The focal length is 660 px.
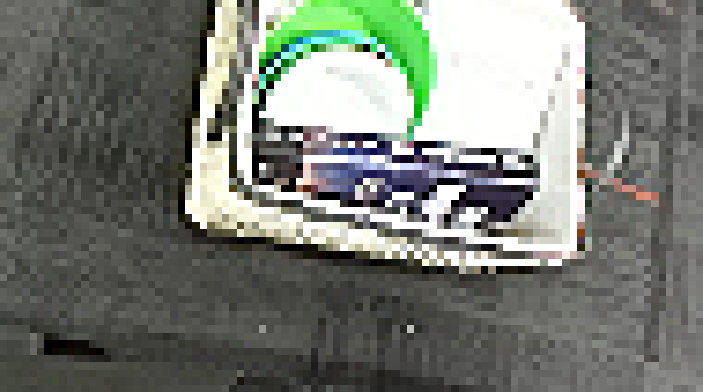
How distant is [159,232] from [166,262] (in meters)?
0.03

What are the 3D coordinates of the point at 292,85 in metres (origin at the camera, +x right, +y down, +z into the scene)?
(-0.056, -0.104, 0.622)

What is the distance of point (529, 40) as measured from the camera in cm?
74.1

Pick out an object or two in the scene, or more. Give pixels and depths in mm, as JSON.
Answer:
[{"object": "dark printed packet", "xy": [395, 181], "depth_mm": 578}]

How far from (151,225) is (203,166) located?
100mm

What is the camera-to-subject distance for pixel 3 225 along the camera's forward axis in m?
0.60

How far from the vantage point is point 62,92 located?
25.32 inches

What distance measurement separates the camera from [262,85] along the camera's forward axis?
609 mm

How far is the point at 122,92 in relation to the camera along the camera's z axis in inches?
26.47

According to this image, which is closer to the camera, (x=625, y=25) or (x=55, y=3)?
(x=55, y=3)

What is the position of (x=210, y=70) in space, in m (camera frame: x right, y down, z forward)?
(-0.142, -0.127, 0.666)

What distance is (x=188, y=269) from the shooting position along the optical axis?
26.95 inches

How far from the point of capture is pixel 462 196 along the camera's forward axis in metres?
0.59

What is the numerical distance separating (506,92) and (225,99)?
1.122 feet

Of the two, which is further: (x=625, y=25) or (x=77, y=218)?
(x=625, y=25)

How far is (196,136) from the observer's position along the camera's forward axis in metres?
0.66

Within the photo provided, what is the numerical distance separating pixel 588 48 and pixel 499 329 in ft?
1.50

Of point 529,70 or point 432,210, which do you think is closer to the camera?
point 432,210
